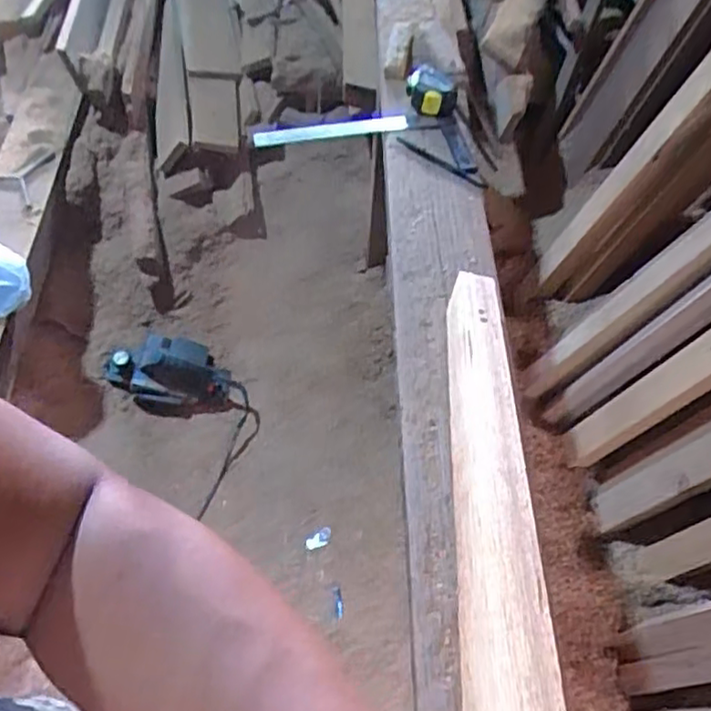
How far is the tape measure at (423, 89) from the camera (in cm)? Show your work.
Edge pixels: (250, 133), (454, 109)
Physical size ≈ 28.6 cm
Size in pixels = √((454 − 250)² + (133 − 109)²) = 205 px
Focal length ≈ 660 px
Distance = focal length × physical size / size in pixels = 660 × 28.6 / 205 = 92.1 cm
